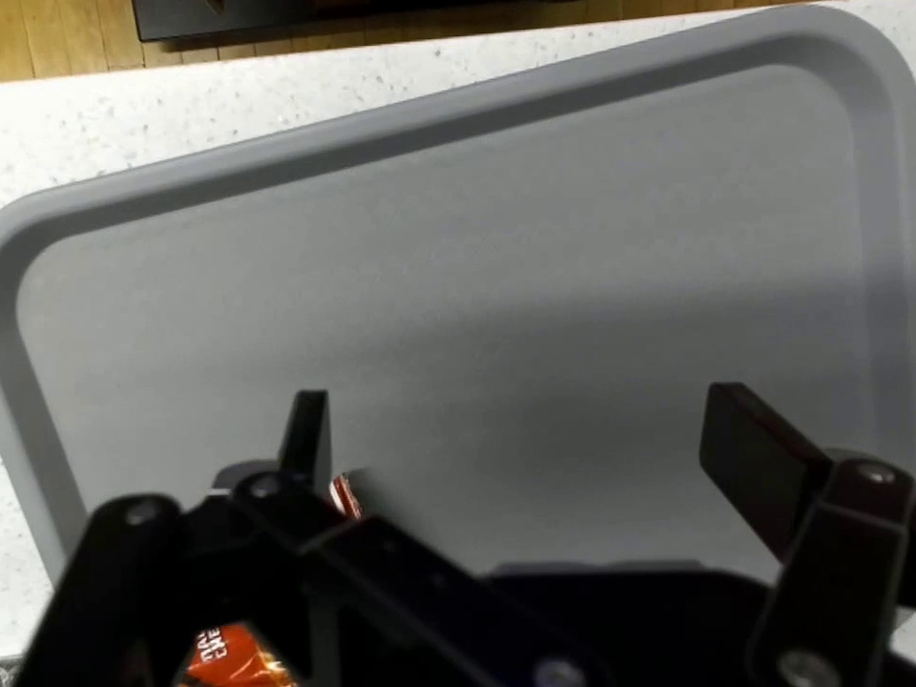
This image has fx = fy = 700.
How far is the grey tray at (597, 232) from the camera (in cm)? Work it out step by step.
Real span: about 22.2 cm
Edges: (409, 102), (524, 560)
Apparent span = sqrt((524 - 409)^2 + (560 - 102)^2) = 472 px
Depth = focal length * real span / apparent span = 700 * 22.2 / 472 = 32.9 cm
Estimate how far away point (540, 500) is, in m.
0.336
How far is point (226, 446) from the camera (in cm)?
32.6
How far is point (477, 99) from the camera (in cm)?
27.9
